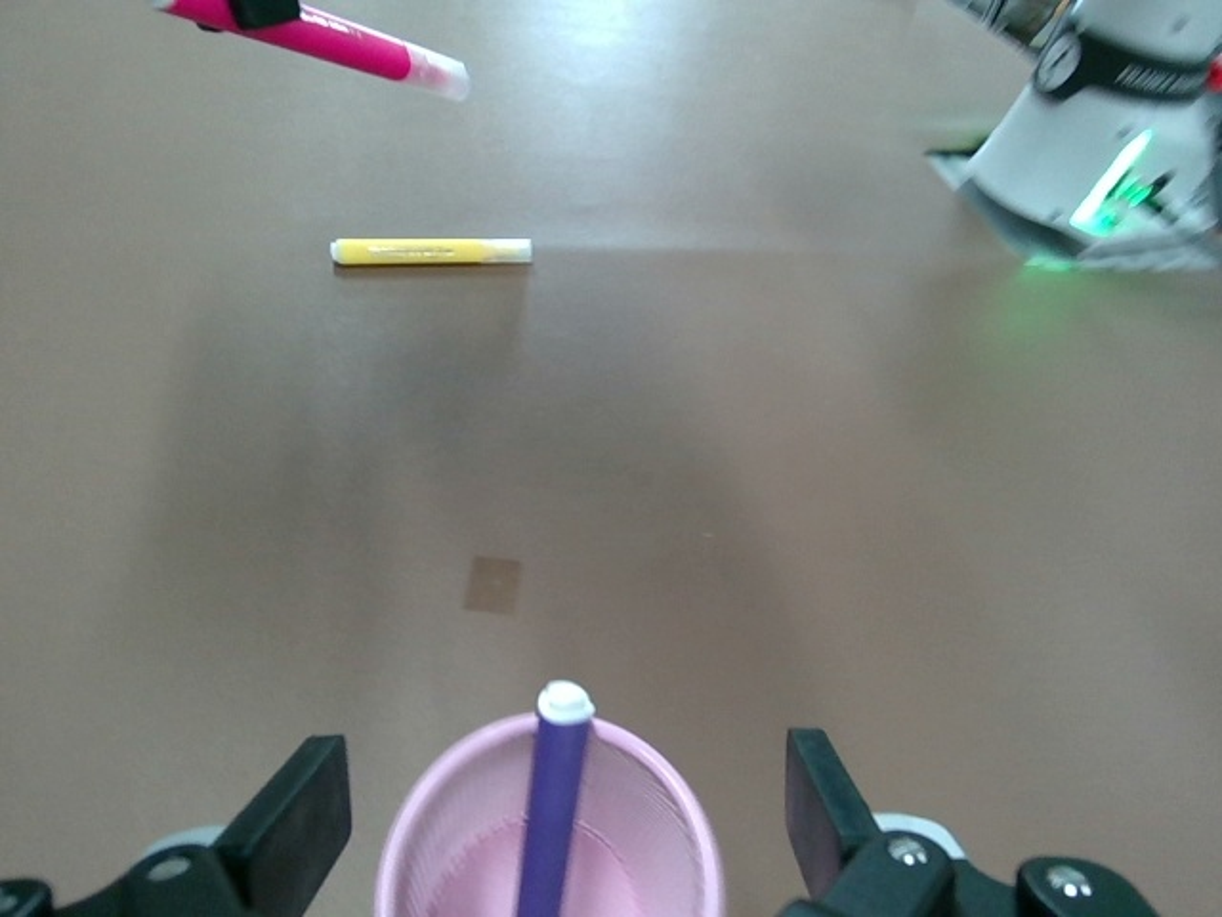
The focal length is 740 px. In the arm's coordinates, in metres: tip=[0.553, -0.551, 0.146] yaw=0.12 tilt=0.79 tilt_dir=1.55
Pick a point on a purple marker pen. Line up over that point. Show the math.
Purple marker pen: pixel (556, 799)
Spot straight below the gripper: (566, 763)
Gap right in the image: about -0.001 m
Gap up in the image: about -0.005 m
Image right, in the arm's axes = (cos(yaw), sin(yaw)) = (cos(0.12), sin(0.12)) = (0.993, 0.120)
Image up, in the arm's axes = (-sin(yaw), cos(yaw)) = (-0.120, 0.993)
Move = gap right * image right + gap up * image up = -0.001 * (0.993, 0.120) + (-0.005) * (-0.120, 0.993) = (0.000, -0.005) m
Goal = tip + move = (0.553, -0.551) + (0.000, -0.005) = (0.553, -0.556) m
Distance to move = sqrt(0.000^2 + (-0.005)^2) = 0.005 m
Already lined up (within 0.02 m)? 0.005 < 0.02, so yes
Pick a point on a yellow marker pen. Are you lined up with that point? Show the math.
Yellow marker pen: pixel (430, 251)
Spot straight below the gripper: (566, 763)
Gap right in the image: about -0.095 m
Gap up in the image: about 0.380 m
Image right, in the arm's axes = (cos(yaw), sin(yaw)) = (cos(0.12), sin(0.12)) = (0.993, 0.120)
Image up, in the arm's axes = (-sin(yaw), cos(yaw)) = (-0.120, 0.993)
Move = gap right * image right + gap up * image up = -0.095 * (0.993, 0.120) + 0.380 * (-0.120, 0.993) = (-0.140, 0.366) m
Goal = tip + move = (0.553, -0.551) + (-0.140, 0.366) = (0.413, -0.185) m
Distance to move = sqrt((-0.140)^2 + 0.366^2) = 0.392 m
Lined up (within 0.02 m)? 0.392 >= 0.02, so no
